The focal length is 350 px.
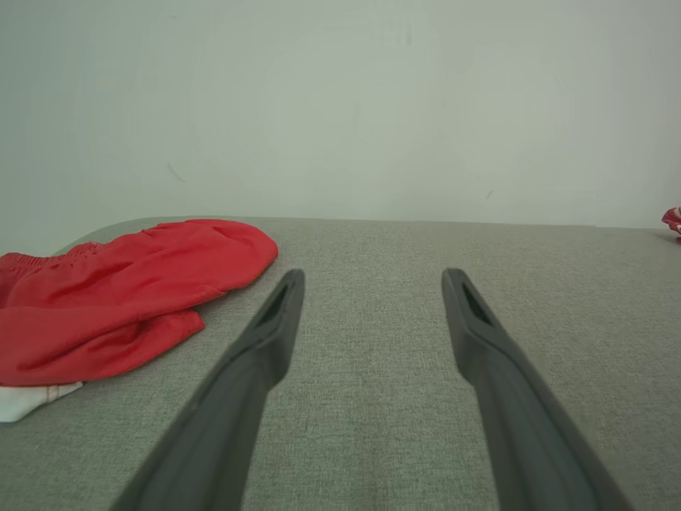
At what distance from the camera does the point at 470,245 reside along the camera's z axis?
0.39 meters

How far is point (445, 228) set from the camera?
0.44 m

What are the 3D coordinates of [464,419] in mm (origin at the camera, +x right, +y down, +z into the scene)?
(75, 99, 194)

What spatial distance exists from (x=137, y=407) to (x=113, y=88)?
1.849 feet

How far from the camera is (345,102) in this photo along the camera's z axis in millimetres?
564

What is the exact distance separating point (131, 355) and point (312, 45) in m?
0.50

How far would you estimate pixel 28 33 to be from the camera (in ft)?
1.76

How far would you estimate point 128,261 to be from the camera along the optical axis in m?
0.32

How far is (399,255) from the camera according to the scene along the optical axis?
362 millimetres

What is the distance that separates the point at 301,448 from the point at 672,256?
1.598ft

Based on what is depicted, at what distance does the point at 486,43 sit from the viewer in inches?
20.42

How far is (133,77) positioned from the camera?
1.839ft

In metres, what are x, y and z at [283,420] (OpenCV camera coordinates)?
(-0.034, 0.097, 0.197)

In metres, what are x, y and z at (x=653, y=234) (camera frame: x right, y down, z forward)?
(0.461, -0.032, 0.451)

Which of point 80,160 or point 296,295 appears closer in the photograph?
point 296,295

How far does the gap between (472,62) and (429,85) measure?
74 mm

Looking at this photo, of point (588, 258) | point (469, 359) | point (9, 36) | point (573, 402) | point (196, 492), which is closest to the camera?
point (196, 492)

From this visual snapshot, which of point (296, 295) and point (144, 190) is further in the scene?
point (144, 190)

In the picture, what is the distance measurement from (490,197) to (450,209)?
7.7 cm

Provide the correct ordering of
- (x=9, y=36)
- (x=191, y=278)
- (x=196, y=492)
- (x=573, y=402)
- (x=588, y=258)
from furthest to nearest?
1. (x=9, y=36)
2. (x=588, y=258)
3. (x=191, y=278)
4. (x=573, y=402)
5. (x=196, y=492)

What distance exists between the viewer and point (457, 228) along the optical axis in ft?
1.45

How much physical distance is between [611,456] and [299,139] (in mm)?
570
